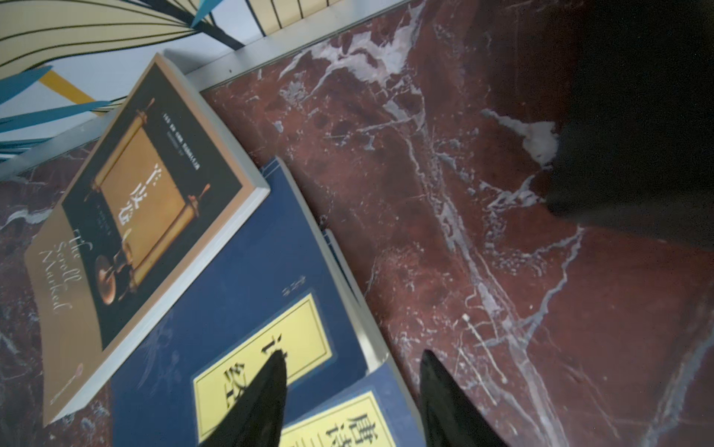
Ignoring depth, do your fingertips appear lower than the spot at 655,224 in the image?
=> Yes.
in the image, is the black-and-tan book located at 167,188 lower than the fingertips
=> No.
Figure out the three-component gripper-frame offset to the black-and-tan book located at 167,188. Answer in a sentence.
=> To bring the fingertips to the black-and-tan book located at 167,188, the gripper must move 12.5 cm to the left, 3.0 cm up and 9.7 cm forward.
